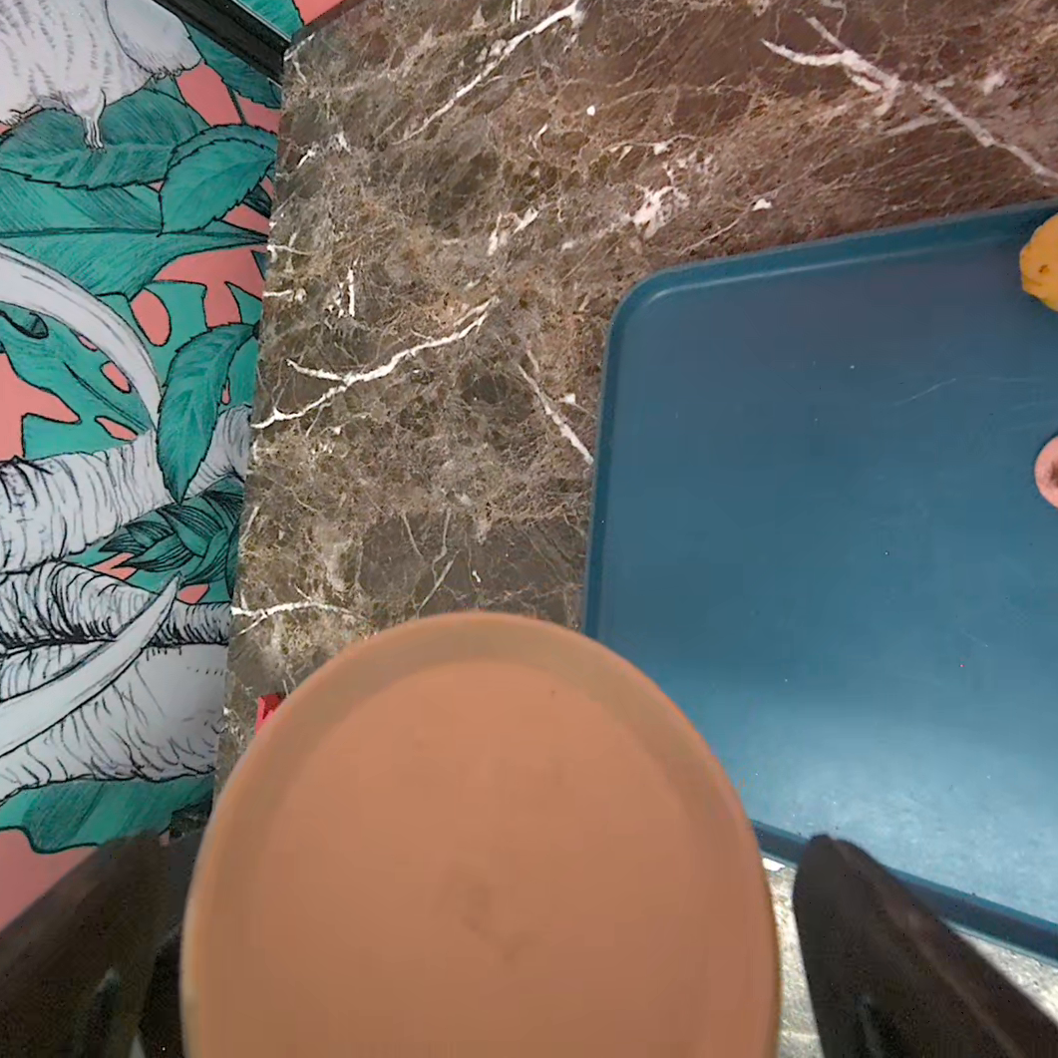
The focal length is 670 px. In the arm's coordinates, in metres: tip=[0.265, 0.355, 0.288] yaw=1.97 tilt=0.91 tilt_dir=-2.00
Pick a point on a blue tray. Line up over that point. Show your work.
Blue tray: at (843, 581)
Where the gripper would land: (876, 681)
Gap right in the picture: about -0.010 m
Gap up in the picture: about 0.040 m
Picture right, in the arm's axes = (cos(yaw), sin(yaw)) = (cos(1.97), sin(1.97)) = (-0.389, 0.921)
Picture up, in the arm's axes = (-sin(yaw), cos(yaw)) = (-0.921, -0.389)
Move = gap right * picture right + gap up * picture up = -0.010 * (-0.389, 0.921) + 0.040 * (-0.921, -0.389) = (-0.033, -0.025) m
Goal = tip + move = (0.265, 0.355) + (-0.033, -0.025) = (0.232, 0.330) m
Distance to move = sqrt((-0.033)^2 + (-0.025)^2) = 0.041 m
Lined up before moving (within 0.02 m)? 0.041 >= 0.02, so no
